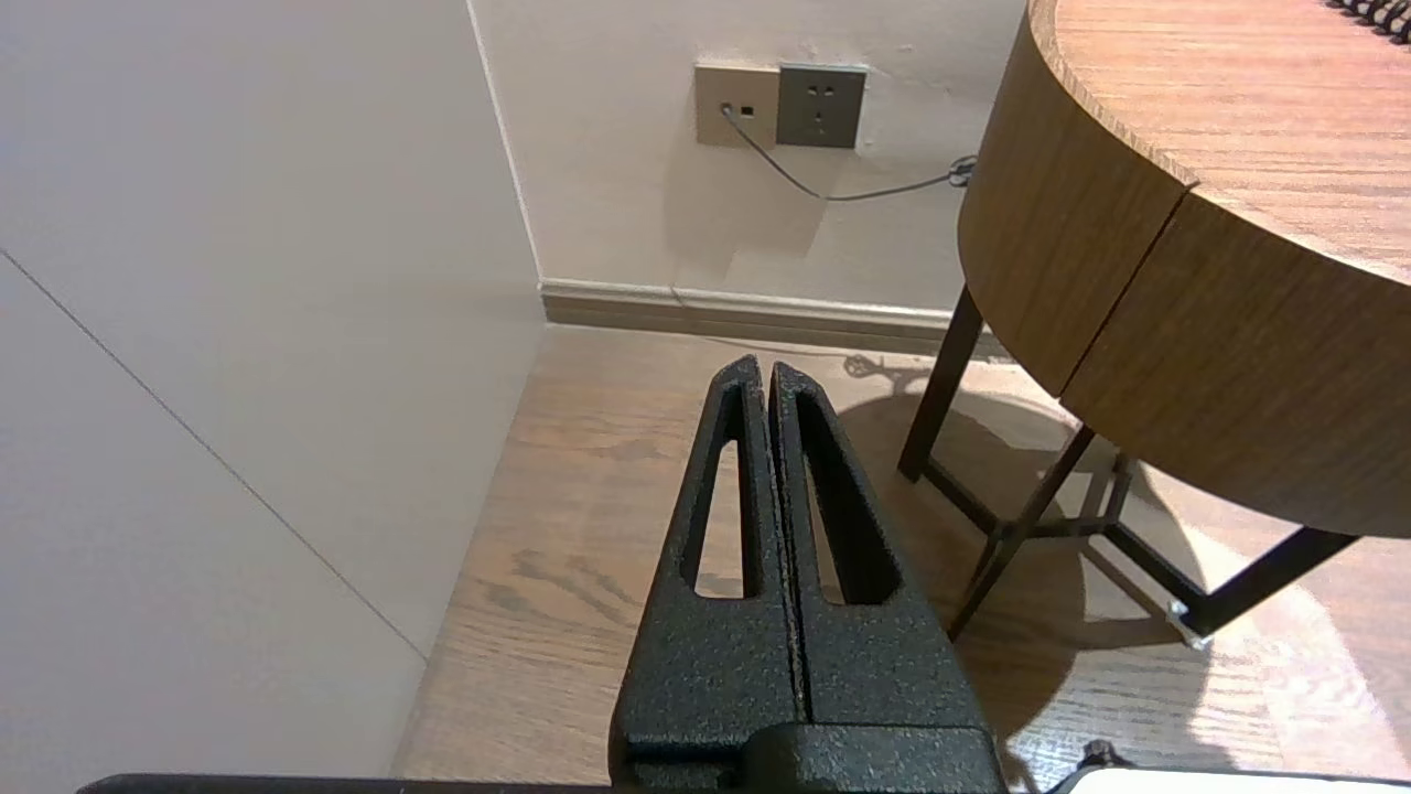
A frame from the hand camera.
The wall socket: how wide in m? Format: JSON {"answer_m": 0.088}
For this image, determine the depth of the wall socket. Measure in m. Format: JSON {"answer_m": 0.762}
